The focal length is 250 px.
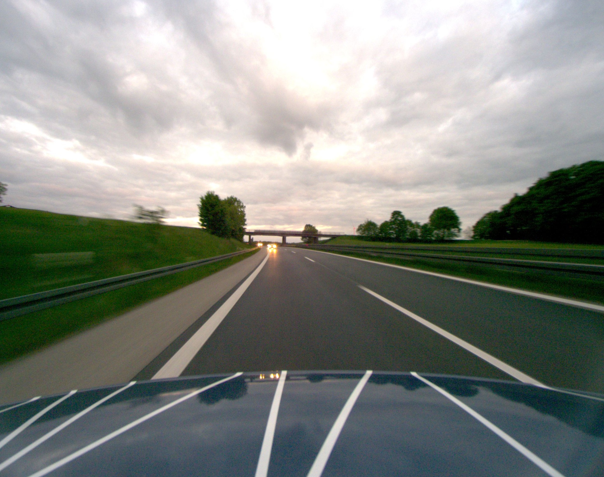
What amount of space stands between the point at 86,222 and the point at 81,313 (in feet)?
39.7

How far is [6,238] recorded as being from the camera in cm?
780

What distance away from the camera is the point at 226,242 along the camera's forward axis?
38.2 meters

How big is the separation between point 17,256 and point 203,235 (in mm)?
25979

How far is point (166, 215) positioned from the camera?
695 inches

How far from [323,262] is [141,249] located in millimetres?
12873

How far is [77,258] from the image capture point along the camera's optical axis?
922cm

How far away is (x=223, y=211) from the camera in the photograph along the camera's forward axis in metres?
45.3

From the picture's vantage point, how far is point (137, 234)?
54.3ft

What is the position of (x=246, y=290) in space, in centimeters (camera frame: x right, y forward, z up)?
(-203, 884, -184)

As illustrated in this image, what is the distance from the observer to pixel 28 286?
21.0ft

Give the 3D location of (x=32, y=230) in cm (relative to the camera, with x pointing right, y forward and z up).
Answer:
(-1125, 972, 36)

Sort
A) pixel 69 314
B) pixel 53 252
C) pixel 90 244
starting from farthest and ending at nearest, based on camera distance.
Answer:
pixel 90 244, pixel 53 252, pixel 69 314

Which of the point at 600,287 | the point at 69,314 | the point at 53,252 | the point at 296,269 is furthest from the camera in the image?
the point at 296,269

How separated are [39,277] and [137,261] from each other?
5495mm

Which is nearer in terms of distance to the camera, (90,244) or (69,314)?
(69,314)

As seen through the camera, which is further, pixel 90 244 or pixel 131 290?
pixel 90 244

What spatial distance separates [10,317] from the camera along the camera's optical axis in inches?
136

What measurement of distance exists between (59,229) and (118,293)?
28.3 ft

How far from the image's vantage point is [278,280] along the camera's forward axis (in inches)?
425

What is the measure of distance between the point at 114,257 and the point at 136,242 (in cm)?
305

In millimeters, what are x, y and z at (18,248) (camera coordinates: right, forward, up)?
(-9396, 7666, -341)

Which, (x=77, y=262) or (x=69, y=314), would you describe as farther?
(x=77, y=262)
